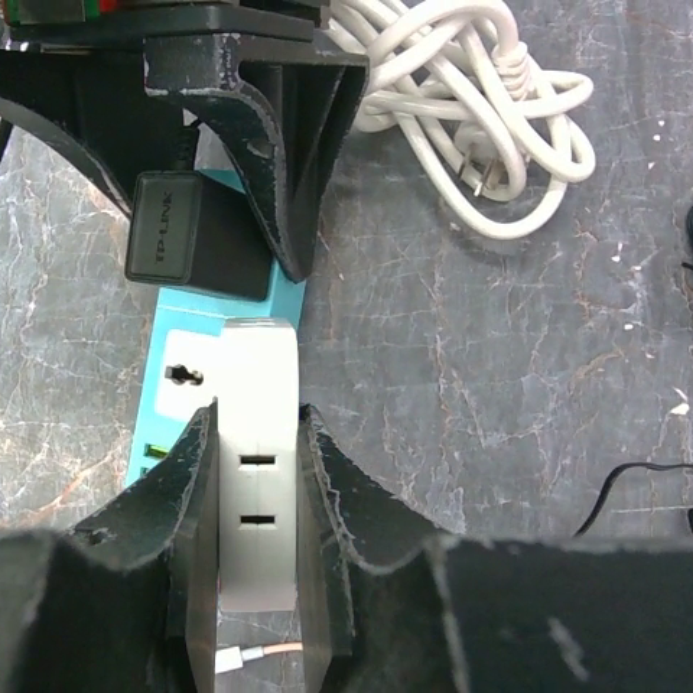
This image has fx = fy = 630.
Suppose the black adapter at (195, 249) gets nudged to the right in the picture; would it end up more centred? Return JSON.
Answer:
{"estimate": "yes"}
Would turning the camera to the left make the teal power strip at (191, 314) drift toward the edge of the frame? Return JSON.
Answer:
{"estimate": "no"}
